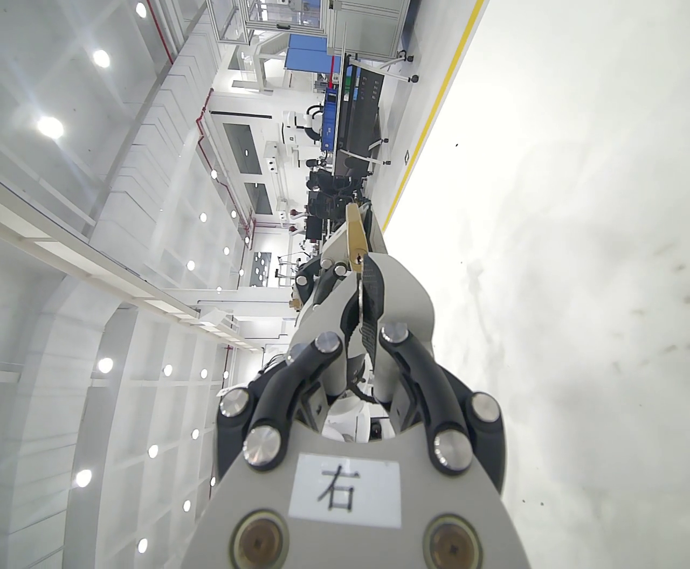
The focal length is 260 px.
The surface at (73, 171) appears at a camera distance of 3363mm.
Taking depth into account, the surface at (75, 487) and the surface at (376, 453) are 5627mm apart.
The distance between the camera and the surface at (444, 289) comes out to 401mm.
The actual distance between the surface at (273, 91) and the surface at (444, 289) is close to 6825mm.
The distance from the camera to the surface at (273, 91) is 5655mm.
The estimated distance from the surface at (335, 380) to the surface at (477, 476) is 58mm.
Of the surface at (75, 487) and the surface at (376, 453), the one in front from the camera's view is the surface at (376, 453).
